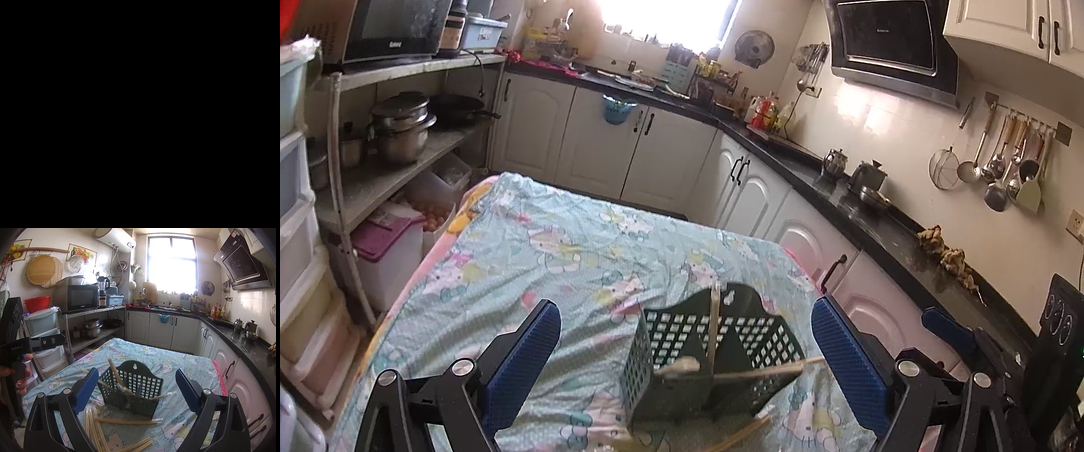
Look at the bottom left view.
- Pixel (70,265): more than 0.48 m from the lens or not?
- Yes.
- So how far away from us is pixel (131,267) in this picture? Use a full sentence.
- As far as I can tell, pixel (131,267) is 1.77 m from the camera.
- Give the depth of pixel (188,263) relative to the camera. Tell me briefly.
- Looking through the camera, pixel (188,263) is about 1.60 m away.
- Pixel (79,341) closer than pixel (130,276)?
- Yes.
